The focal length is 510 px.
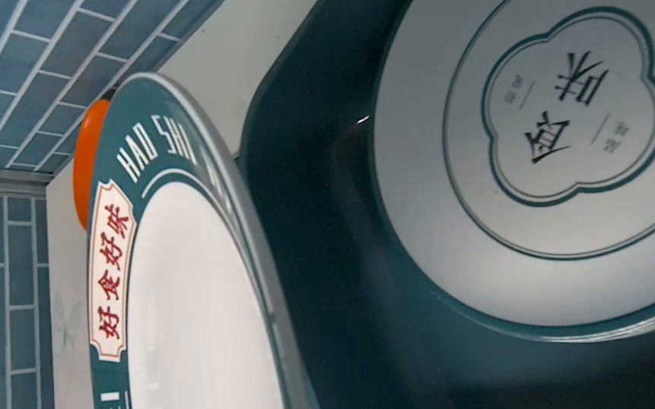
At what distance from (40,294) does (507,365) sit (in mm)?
786

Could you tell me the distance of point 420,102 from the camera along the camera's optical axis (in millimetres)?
267

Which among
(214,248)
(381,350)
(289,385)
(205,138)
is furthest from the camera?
(381,350)

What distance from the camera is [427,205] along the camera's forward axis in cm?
26.0

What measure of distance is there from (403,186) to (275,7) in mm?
215

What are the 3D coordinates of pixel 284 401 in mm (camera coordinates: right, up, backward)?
(-7, -30, -82)

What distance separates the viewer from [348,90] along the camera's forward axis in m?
0.31

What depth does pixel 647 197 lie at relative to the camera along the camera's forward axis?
0.636 feet

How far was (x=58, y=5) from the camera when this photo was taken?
0.48m

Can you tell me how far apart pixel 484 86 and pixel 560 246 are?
3.06 inches

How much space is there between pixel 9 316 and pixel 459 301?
0.78m

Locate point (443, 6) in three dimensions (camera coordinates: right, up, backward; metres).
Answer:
(0.057, 0.090, -0.259)

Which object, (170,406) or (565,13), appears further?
(565,13)

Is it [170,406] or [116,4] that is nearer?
[170,406]

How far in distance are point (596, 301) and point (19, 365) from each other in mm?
831

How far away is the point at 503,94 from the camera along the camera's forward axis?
9.39 inches

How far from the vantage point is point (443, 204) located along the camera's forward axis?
0.26 meters

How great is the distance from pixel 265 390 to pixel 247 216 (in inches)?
2.58

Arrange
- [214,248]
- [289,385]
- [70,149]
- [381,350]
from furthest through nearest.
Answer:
[70,149] > [381,350] > [214,248] > [289,385]

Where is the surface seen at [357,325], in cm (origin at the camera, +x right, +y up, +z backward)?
(1.7, -6.6, -29.4)

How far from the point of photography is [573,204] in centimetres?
21.3

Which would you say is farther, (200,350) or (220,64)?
(220,64)

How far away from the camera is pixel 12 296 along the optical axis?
2.574 feet
